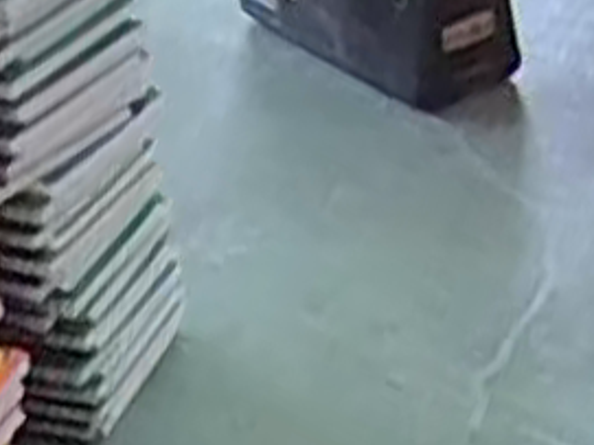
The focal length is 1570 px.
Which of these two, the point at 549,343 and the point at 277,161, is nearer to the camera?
the point at 549,343

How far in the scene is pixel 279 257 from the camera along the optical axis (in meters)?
0.789

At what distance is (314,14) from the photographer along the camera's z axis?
39.13 inches

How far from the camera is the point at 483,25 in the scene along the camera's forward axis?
89.6 centimetres

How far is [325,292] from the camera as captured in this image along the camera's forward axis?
0.760 metres

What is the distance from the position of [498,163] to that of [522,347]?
173mm

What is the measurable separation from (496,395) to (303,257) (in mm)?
145

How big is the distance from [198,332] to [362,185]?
0.125 metres

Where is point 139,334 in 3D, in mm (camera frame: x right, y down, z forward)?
(-69, 49, 700)

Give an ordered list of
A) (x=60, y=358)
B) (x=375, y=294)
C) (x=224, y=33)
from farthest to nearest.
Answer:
1. (x=224, y=33)
2. (x=375, y=294)
3. (x=60, y=358)

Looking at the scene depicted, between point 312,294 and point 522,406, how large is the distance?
0.448 feet

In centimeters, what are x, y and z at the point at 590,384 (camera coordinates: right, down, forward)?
(12.7, 7.0, 67.5)

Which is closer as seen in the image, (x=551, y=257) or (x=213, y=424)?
(x=213, y=424)

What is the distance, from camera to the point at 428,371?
702 mm

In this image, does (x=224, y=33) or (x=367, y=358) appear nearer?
(x=367, y=358)

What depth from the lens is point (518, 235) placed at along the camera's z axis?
2.582ft

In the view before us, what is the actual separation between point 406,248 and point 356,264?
0.026 m

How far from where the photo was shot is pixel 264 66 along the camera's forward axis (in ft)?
3.308

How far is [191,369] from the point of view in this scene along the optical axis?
0.722 m

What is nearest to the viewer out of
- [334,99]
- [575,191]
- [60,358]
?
[60,358]

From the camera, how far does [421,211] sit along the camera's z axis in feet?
2.620

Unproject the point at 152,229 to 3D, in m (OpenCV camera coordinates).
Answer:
(-0.064, 0.003, 0.707)

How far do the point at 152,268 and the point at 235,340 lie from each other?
0.061m
